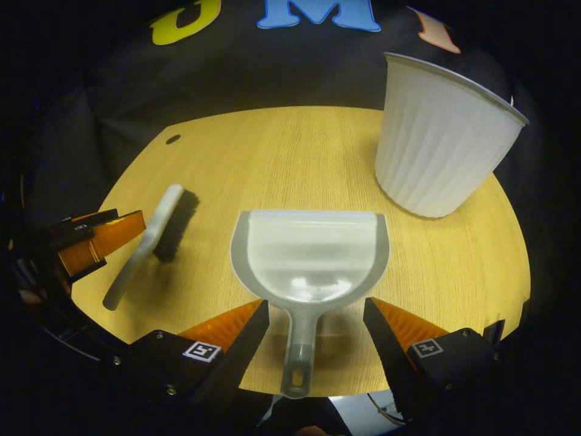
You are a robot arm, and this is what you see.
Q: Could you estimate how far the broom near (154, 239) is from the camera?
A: I'd say 20.8 cm.
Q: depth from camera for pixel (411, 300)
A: Approximately 18.8 cm.
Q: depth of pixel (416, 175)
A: The depth is 19.2 cm.
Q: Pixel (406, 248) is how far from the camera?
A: 22.7 cm or so.
